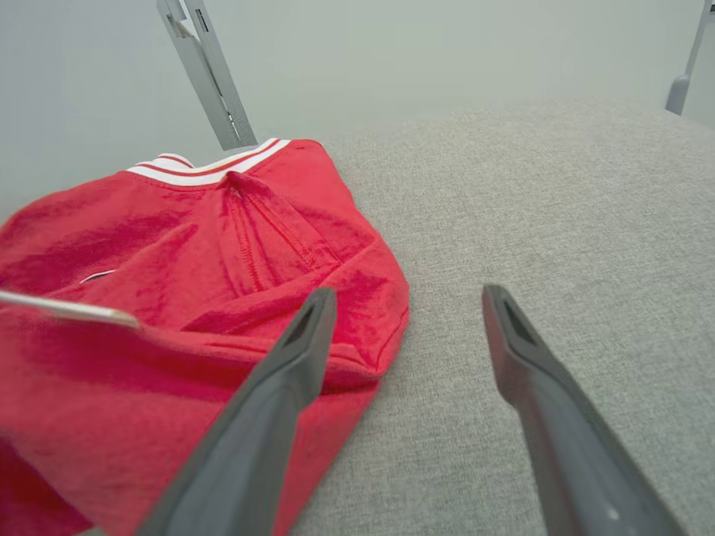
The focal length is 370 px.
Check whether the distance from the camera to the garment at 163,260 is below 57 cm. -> Yes.
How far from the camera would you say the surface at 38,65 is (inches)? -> 26.9
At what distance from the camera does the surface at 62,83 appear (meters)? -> 0.705
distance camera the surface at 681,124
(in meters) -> 0.315
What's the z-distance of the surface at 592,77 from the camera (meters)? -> 0.736
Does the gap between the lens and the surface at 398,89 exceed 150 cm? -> No.
